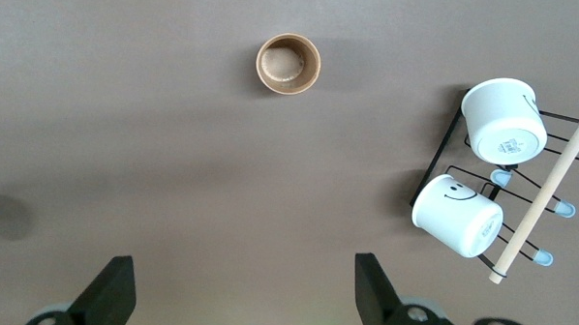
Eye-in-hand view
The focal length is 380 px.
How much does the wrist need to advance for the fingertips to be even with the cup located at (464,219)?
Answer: ~32 centimeters.
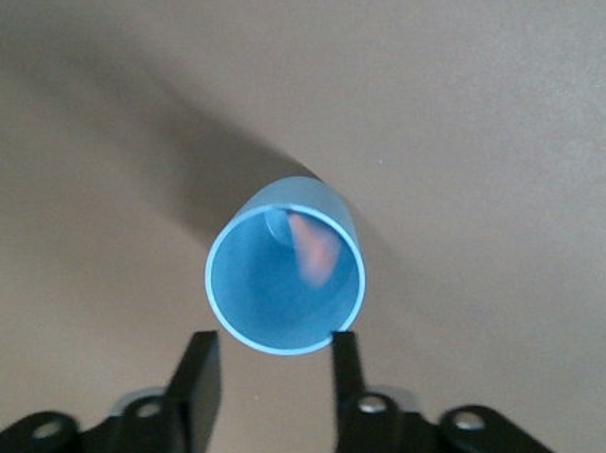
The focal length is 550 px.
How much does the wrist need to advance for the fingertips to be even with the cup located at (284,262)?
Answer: ~18 centimeters.
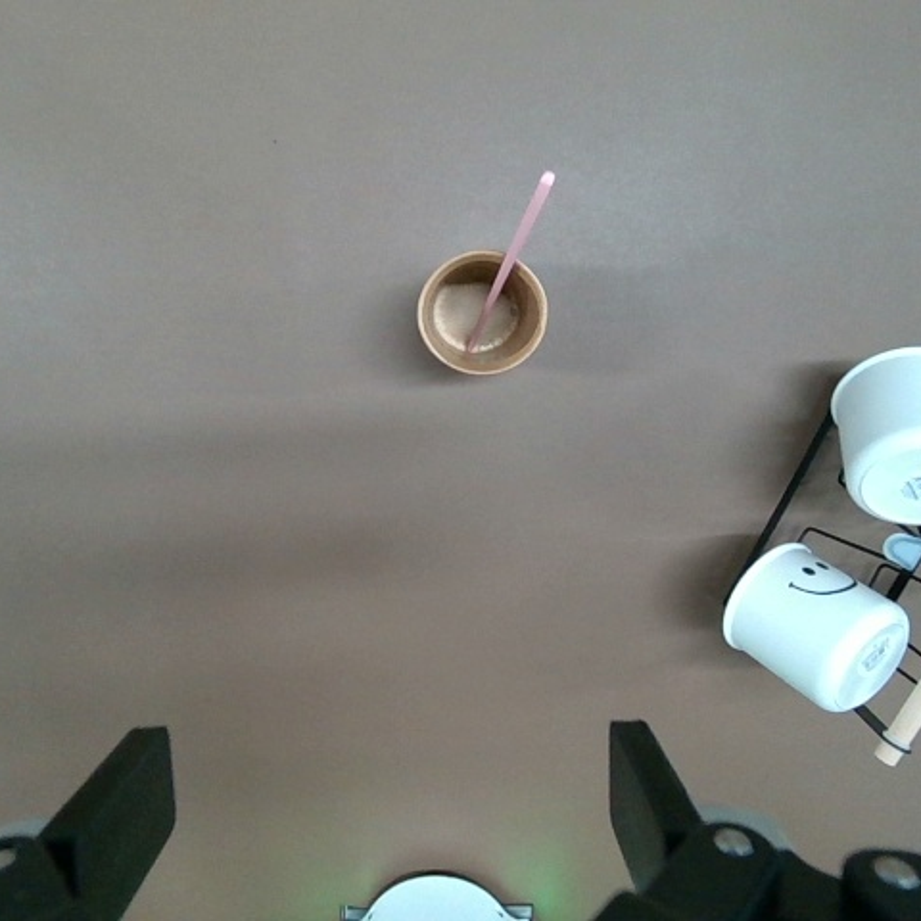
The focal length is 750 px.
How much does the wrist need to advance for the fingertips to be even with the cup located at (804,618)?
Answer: ~32 centimeters.
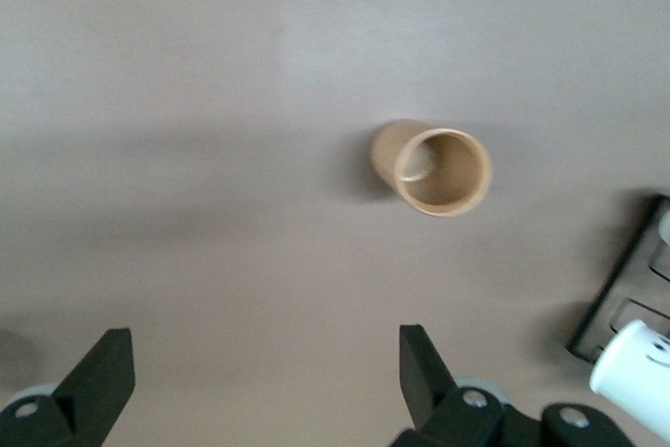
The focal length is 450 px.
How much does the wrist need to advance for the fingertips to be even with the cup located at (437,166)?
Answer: ~35 centimeters.
